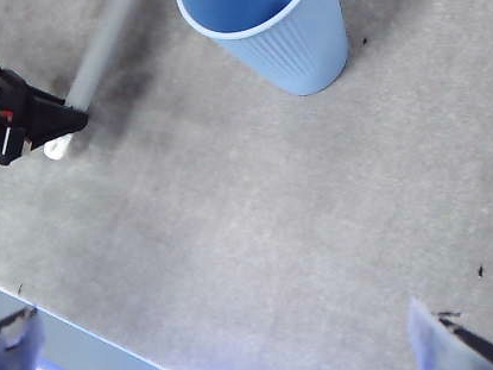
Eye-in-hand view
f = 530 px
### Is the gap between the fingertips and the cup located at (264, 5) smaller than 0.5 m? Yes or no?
yes

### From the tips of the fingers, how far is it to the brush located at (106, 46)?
about 0.372 m

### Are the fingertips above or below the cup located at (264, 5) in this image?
below

